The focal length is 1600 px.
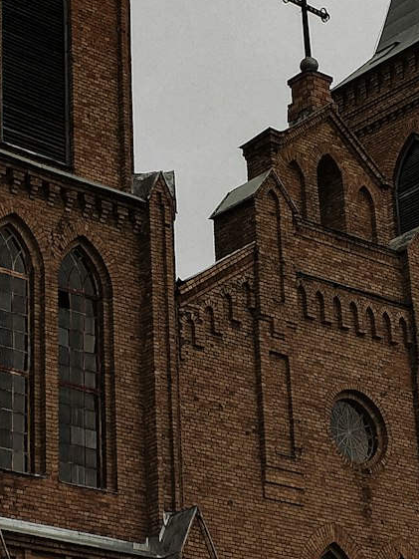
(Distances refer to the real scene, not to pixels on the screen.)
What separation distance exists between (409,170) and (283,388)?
8.14m

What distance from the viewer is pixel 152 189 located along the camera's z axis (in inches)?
812

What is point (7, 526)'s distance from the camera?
1738 centimetres

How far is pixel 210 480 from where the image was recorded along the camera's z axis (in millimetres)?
19922

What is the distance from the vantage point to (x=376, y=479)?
22.0m

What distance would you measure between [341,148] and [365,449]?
4652 mm

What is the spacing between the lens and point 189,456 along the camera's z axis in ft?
65.1

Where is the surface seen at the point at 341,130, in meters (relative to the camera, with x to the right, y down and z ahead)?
(1.98, -2.23, 24.01)

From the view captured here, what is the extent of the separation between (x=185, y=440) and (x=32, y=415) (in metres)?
2.18

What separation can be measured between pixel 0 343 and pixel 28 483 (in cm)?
173

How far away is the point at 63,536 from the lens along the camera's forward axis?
58.8ft

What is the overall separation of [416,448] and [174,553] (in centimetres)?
564

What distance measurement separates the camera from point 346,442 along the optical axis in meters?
22.0

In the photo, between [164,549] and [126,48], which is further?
[126,48]

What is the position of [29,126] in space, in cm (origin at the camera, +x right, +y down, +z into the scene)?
(-229, -195, 2027)

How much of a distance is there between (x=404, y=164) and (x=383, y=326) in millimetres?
5945

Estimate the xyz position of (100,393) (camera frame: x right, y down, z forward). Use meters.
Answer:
(-1.33, 1.38, 19.50)

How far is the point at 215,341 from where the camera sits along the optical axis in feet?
68.1

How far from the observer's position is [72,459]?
62.2 feet
